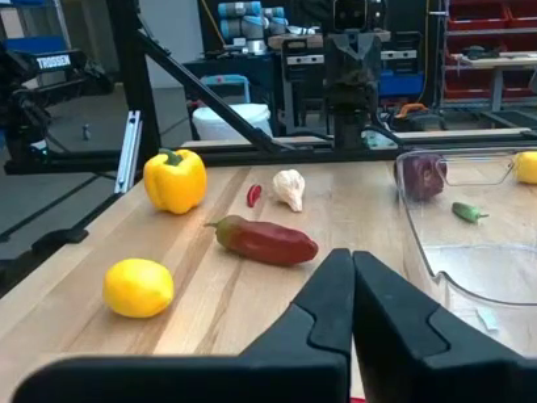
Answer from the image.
Query: Would a hand coming straight in from the left edge of the frame pass the lemon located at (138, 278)'s horizontal position before reaching the red pepper located at (273, 244)'s?
Result: yes
Query: Suppose a bug flipped the camera feed horizontally. Would the lemon then show up to the left or right of the red pepper located at (273, 244)?
Result: right
